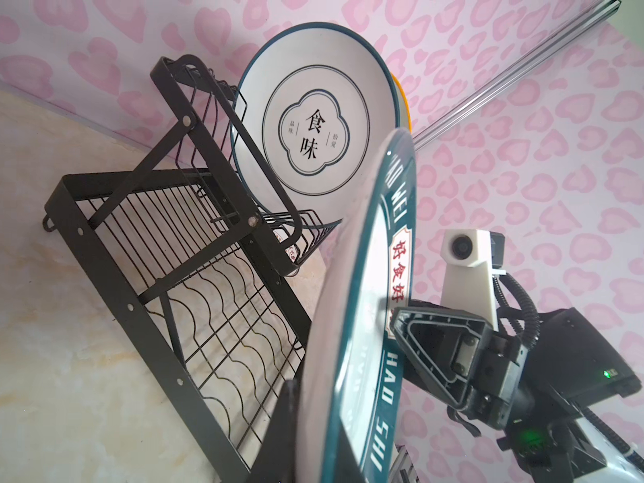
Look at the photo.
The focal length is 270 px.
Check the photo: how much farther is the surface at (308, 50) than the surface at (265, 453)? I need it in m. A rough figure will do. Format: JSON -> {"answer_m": 0.22}
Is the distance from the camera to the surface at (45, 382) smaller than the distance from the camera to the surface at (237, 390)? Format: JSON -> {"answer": true}
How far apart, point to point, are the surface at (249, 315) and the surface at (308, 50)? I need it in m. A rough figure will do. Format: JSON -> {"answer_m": 0.40}
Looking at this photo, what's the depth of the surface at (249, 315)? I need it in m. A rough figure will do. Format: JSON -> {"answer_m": 0.49}
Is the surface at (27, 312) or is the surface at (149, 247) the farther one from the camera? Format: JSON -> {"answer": "surface at (149, 247)"}
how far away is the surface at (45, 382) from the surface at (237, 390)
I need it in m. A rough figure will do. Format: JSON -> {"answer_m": 0.23}
